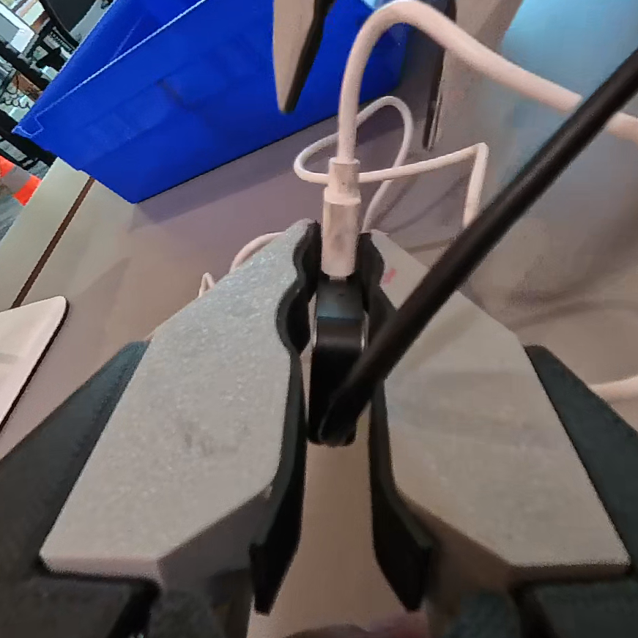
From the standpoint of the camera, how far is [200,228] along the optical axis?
39.9cm

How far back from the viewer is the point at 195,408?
0.084 metres

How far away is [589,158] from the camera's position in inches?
8.73

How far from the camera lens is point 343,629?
0.184 m

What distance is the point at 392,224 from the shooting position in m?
0.276

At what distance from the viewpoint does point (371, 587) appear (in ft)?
0.609

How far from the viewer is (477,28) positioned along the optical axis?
0.169 m
